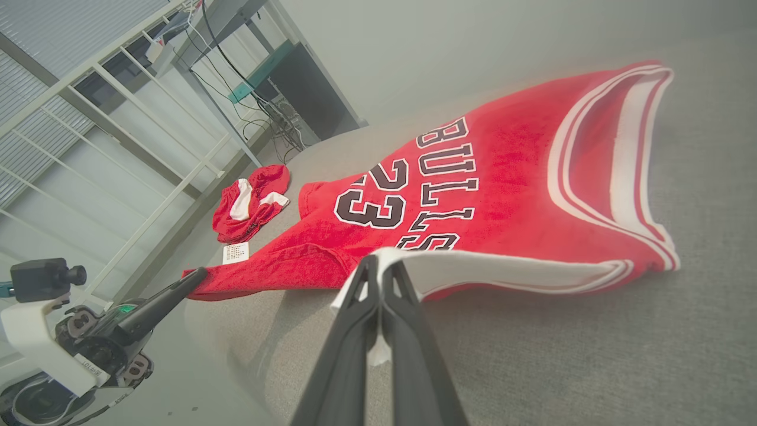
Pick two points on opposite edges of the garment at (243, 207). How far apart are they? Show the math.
Real span ≈ 18.3 cm
Endpoints: (217, 231), (287, 169)
Apparent span = √((287 - 217)² + (231 - 169)²) = 94 px
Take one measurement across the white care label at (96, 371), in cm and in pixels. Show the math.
Real span ≈ 2.7 cm
Endpoints: (82, 355), (105, 382)
Apparent span = √((105 - 82)² + (382 - 355)²) = 35 px
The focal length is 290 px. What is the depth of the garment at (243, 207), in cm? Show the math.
Distance = focal length · real span / apparent span = 290 · 18.3 / 94 = 56.5 cm
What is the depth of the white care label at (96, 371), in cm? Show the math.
Distance = focal length · real span / apparent span = 290 · 2.7 / 35 = 22.4 cm
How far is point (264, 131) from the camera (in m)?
1.74
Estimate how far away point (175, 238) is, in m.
1.65
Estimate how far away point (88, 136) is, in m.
1.36
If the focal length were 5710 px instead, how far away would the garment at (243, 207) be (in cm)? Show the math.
Distance = focal length · real span / apparent span = 5710 · 18.3 / 94 = 1111.6 cm
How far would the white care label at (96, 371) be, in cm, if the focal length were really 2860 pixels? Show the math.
Distance = focal length · real span / apparent span = 2860 · 2.7 / 35 = 220.6 cm
